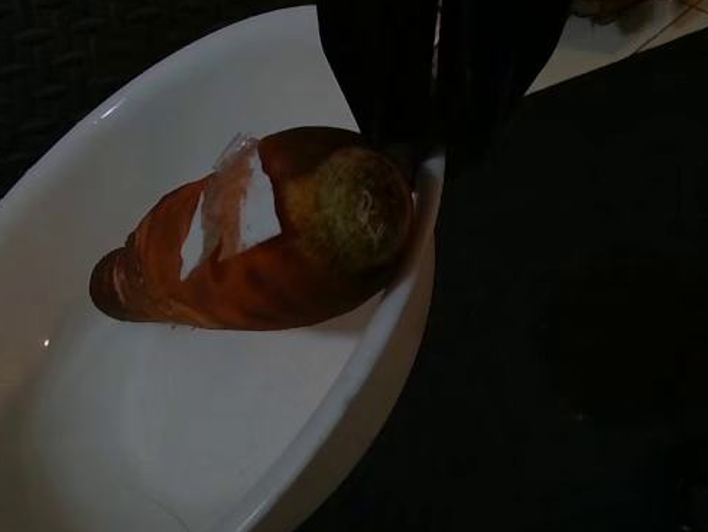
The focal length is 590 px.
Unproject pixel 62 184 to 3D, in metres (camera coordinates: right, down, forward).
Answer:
(-0.095, -0.027, 0.194)

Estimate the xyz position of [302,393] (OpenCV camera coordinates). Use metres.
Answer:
(-0.011, 0.029, 0.136)

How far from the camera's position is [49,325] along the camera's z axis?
7.64 inches

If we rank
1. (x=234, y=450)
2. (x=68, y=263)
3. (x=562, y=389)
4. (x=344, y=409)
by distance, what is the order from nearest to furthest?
(x=344, y=409) < (x=234, y=450) < (x=68, y=263) < (x=562, y=389)

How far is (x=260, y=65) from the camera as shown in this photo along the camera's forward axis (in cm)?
16.8

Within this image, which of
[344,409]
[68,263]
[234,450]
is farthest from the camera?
[68,263]

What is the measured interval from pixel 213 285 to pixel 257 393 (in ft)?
0.177

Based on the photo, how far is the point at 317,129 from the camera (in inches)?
3.62

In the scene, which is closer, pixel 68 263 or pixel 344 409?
pixel 344 409

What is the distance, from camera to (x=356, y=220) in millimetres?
83

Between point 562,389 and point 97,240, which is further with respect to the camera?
point 562,389

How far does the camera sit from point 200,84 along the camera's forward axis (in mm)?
180

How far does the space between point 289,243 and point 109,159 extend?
0.434 ft

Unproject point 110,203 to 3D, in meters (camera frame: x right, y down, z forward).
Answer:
(-0.080, -0.021, 0.195)

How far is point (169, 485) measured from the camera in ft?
0.491

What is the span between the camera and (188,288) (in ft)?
0.346

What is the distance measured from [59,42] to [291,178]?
1.801 feet

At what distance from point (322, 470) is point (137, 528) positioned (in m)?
0.081

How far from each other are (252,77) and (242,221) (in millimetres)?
95

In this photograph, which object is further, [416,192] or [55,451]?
[55,451]

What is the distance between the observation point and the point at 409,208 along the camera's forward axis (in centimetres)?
8.7

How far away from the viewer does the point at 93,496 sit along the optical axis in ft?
0.516

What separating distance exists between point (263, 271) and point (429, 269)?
0.031 metres
